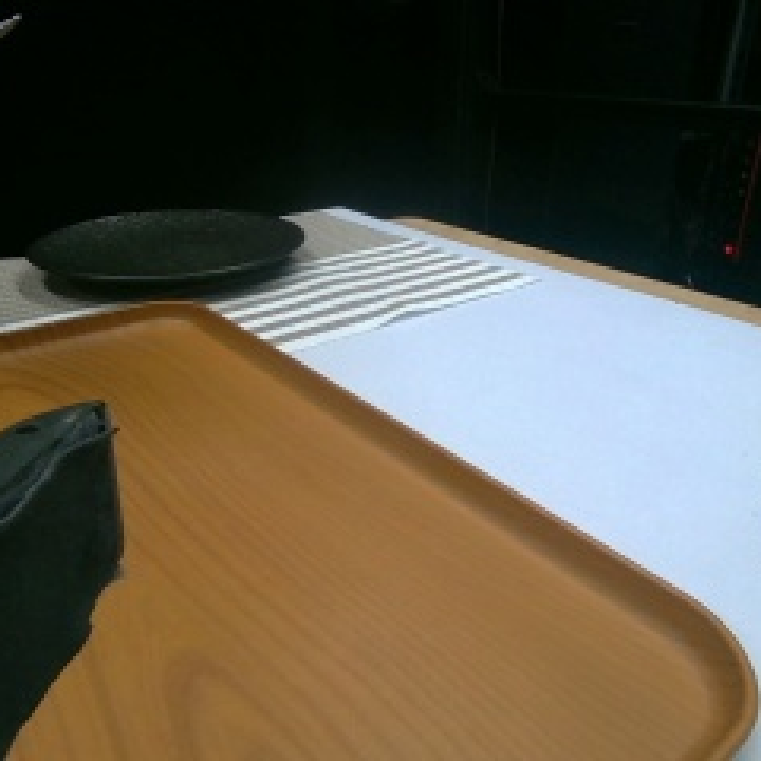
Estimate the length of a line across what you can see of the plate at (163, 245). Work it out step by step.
Real size ≈ 20.8 cm
Opposite edges: (30, 260), (302, 238)
Size in the image = √((302 - 30)² + (260 - 238)²) = 273 px
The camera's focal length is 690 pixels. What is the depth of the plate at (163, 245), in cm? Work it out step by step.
Depth = focal length × real size / size in the image = 690 × 20.8 / 273 = 52.6 cm
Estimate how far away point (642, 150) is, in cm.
141.7
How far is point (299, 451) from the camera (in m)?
0.295
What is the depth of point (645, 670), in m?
0.192
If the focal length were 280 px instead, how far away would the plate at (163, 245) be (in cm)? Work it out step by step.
Depth = focal length × real size / size in the image = 280 × 20.8 / 273 = 21.3 cm
